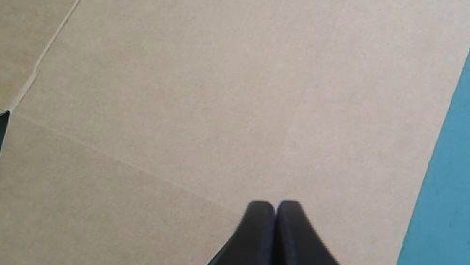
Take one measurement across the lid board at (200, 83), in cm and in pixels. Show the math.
Real size ≈ 28.2 cm
Edge pixels: (58, 35), (427, 161)
Size in pixels = √((427 - 58)² + (161 - 35)²) = 390 px
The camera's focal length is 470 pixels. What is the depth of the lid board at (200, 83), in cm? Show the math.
Depth = focal length × real size / size in pixels = 470 × 28.2 / 390 = 34.0 cm
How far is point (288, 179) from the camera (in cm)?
32.7
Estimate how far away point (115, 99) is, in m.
0.338
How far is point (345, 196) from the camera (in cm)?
32.5
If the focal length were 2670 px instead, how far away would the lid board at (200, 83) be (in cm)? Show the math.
Depth = focal length × real size / size in pixels = 2670 × 28.2 / 390 = 193.1 cm
